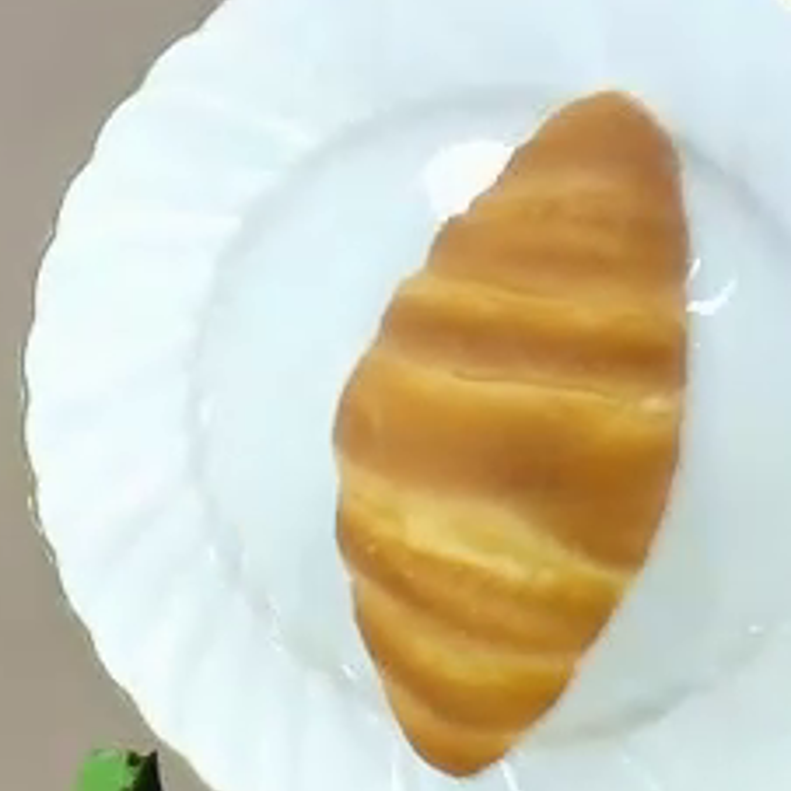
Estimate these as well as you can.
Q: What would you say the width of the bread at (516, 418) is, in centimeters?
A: 6.7 cm.
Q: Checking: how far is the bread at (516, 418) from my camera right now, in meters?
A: 0.236 m.
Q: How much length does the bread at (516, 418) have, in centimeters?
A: 12.4 cm.
